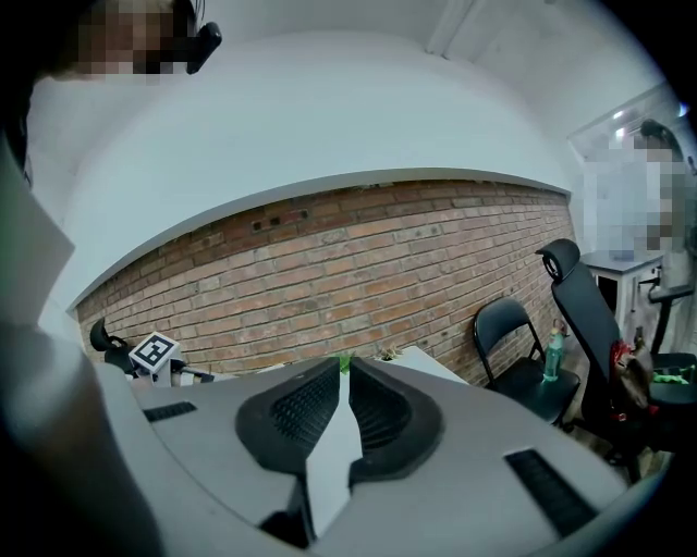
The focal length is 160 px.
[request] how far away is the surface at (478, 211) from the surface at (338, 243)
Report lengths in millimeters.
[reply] 791
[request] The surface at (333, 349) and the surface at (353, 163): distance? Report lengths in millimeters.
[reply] 694
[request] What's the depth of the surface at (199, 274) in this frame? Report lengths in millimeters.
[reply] 561
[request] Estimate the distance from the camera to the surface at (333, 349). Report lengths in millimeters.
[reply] 618
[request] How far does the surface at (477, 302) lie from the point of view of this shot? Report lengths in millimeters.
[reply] 707
